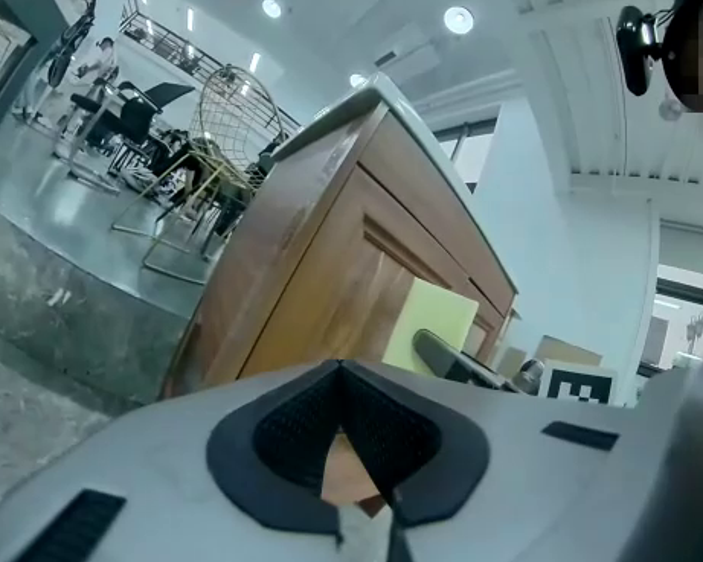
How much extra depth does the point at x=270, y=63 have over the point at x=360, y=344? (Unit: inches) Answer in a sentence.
It's 143.2 inches farther away.
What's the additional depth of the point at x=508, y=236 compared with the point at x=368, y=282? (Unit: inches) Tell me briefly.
Just about 88.8 inches.
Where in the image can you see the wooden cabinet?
x=298, y=264
